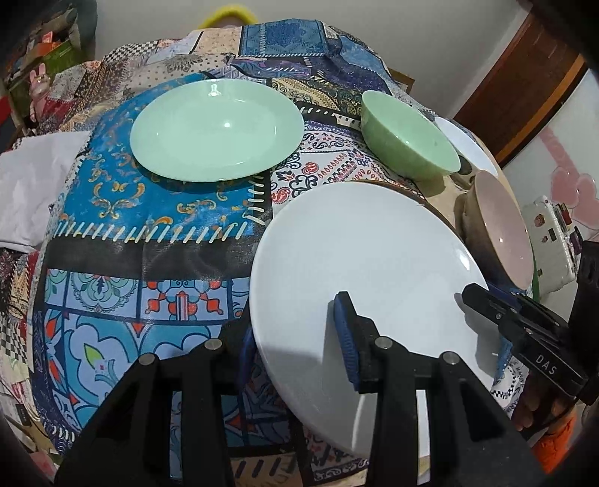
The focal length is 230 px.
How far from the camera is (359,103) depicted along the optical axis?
277mm

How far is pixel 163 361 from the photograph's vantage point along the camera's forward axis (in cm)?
6.7

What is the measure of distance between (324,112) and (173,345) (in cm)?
27.8

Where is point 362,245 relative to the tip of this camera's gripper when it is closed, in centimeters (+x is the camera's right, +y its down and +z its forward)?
(4.1, -3.3, 1.7)

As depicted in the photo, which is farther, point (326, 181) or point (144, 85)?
point (144, 85)

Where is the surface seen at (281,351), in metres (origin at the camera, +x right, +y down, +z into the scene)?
(-0.008, 0.048, 0.093)

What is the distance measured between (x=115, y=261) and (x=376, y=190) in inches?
7.98

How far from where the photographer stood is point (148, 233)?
144mm

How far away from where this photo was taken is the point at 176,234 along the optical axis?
151mm

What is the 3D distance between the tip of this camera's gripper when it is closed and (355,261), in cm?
4.3

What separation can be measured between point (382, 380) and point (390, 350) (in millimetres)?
12

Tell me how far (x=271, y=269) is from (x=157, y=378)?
7.2 centimetres

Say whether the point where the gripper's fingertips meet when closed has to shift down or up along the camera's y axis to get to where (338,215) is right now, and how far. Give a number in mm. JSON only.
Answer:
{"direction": "up", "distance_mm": 52}

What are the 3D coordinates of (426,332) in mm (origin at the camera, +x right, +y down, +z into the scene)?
(88, 63, 134)

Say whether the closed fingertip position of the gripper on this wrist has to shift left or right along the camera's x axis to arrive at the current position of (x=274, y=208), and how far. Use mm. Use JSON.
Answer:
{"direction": "left", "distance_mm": 20}

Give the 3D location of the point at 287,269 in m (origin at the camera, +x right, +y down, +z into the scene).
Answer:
(-0.007, 0.014, 0.116)

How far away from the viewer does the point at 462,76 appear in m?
1.286

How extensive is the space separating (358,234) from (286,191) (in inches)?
2.62

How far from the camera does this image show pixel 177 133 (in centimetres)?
19.2

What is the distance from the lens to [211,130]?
20.6 centimetres

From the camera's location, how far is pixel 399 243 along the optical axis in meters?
0.160

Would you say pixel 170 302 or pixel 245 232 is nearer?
pixel 170 302

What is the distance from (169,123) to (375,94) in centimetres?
24.9

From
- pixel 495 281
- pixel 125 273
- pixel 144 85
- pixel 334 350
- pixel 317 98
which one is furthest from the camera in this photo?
pixel 144 85

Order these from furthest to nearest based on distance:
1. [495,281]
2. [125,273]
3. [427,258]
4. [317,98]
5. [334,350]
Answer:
[317,98], [495,281], [427,258], [125,273], [334,350]

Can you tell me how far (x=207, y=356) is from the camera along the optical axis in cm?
6.9

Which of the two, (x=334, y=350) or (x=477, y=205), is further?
(x=477, y=205)
